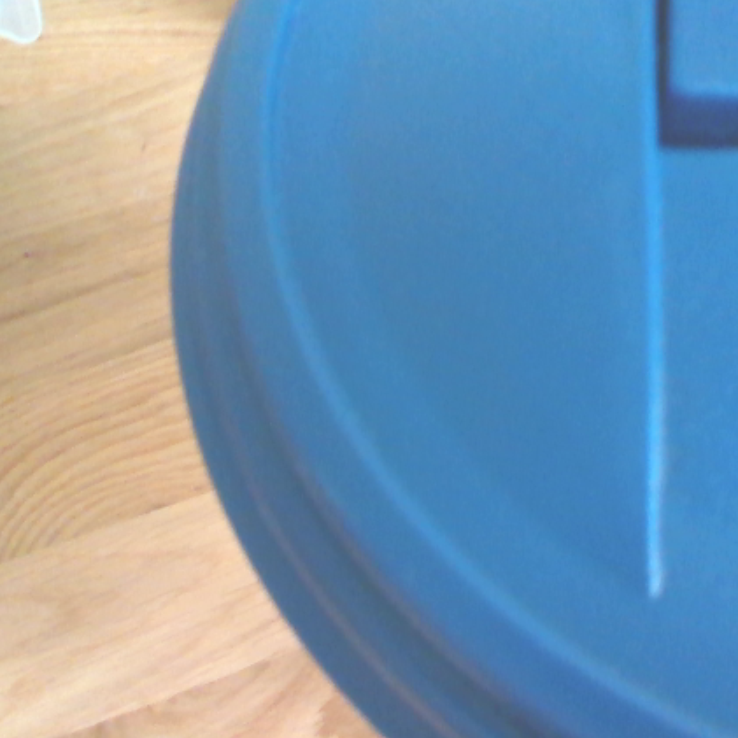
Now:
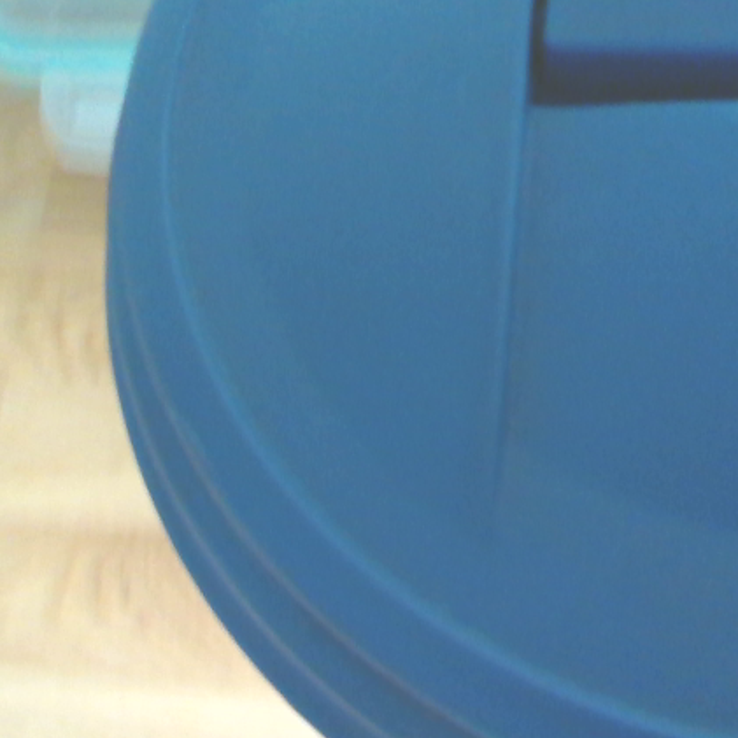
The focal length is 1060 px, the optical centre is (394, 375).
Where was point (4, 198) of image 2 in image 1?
out of view
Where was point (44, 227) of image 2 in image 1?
out of view
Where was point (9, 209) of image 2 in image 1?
out of view
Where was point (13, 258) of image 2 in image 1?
out of view
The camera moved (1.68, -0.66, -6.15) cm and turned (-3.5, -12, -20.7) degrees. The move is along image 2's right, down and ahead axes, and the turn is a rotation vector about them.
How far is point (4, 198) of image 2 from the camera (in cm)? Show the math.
Same point in image 1: out of view, so can't triangulate
Estimated depth ~ 39.7 cm
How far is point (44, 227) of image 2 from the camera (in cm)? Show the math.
Same point in image 1: out of view, so can't triangulate
Estimated depth ~ 39.2 cm
